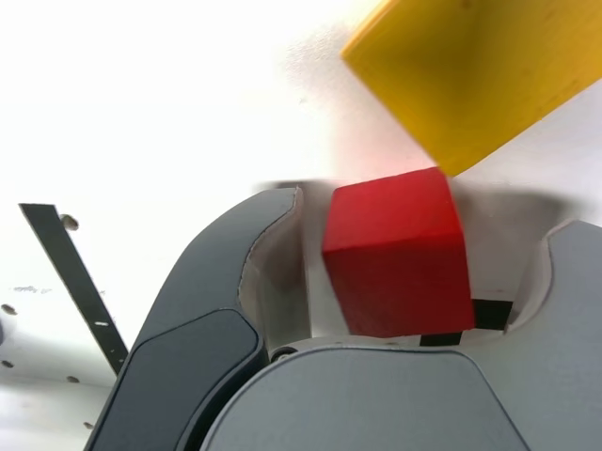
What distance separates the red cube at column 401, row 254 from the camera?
10.3 cm.
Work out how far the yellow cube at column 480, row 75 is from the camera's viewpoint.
7.7 cm.
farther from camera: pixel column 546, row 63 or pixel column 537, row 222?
Pixel column 537, row 222.
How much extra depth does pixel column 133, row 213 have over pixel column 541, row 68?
9.1 cm.
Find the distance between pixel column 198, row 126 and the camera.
13.6 cm.
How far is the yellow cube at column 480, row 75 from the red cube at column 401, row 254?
4.8 cm.
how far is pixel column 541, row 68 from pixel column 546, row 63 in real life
0.1 cm.
